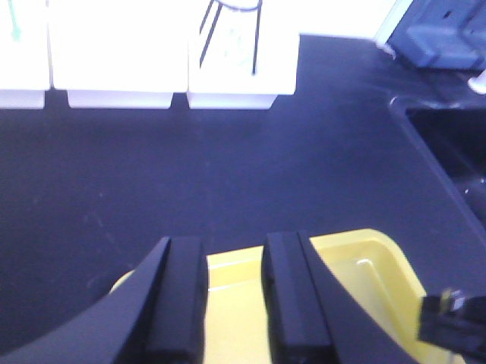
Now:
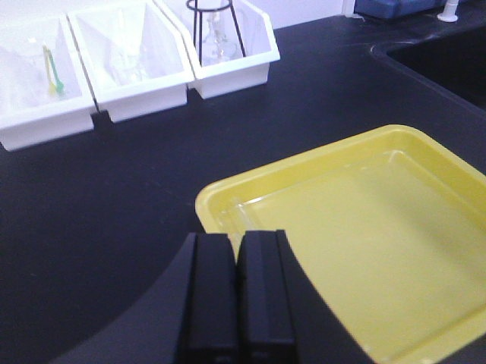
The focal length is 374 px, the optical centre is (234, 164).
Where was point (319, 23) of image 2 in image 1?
[347, 42]
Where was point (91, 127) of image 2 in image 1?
[40, 106]
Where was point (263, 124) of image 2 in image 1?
[249, 170]
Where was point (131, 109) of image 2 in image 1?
[98, 100]
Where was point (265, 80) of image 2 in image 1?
[268, 107]
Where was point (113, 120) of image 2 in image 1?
[71, 105]
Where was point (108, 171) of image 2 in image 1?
[44, 183]
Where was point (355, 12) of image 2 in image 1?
[388, 43]
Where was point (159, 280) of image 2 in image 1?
on the gripper
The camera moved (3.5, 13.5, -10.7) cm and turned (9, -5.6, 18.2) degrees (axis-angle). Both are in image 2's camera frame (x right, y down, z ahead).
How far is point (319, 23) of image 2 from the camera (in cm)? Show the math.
Same point in image 1: (347, 42)
Lens distortion: small
With the camera's turn undone = (347, 42) rotated by (-9, 5.6, -18.2) degrees = (347, 67)
Disparity in y = 67 − 23 = 44 px
Pixels from centre = 67 − 164 = -97 px
Depth = (focal length × move down − pixels from centre × move ahead) / disparity = (374 × 13.5 − (-97) × (-10.7)) / 44 = (5049 − 1037.9) / 44 = 4011.1 / 44 = 91.2 cm
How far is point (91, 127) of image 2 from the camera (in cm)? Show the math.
Same point in image 1: (40, 106)
Lens distortion: small
With the camera's turn undone = (40, 106) rotated by (-9, 5.6, -18.2) degrees = (85, 220)
Disparity in y = 220 − 127 = 93 px
Pixels from centre = 220 − 164 = 56 px
Depth = (focal length × move down − pixels from centre × move ahead) / disparity = (374 × 13.5 − 56 × (-10.7)) / 93 = (5049 − (-599.2)) / 93 = 5648.2 / 93 = 60.7 cm
